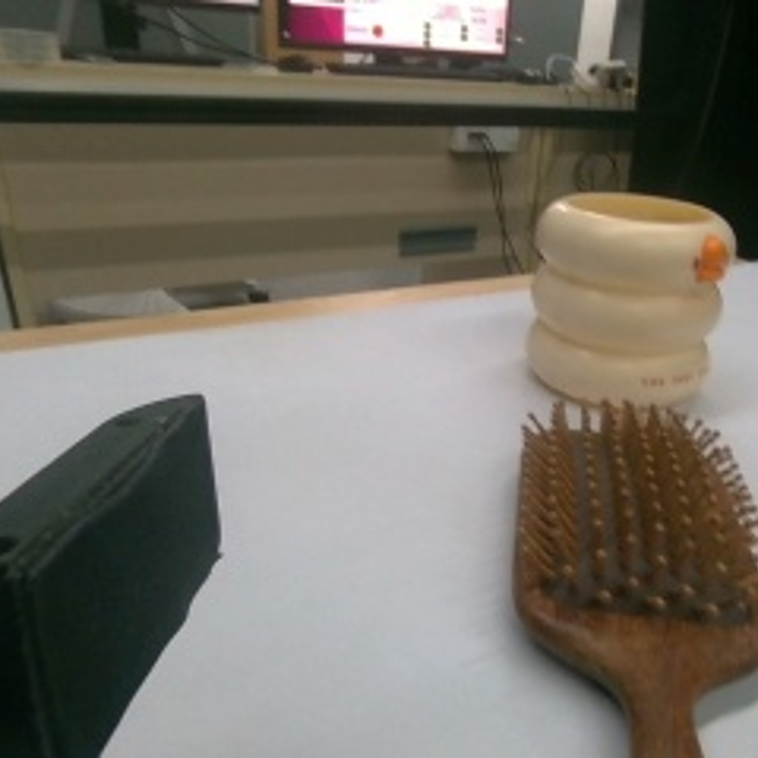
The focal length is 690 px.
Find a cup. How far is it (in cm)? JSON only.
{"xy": [626, 298], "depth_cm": 33.4}
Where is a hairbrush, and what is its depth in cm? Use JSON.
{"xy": [642, 554], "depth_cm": 21.4}
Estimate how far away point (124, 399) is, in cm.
33.8
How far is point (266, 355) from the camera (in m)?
0.40
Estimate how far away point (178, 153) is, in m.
1.32
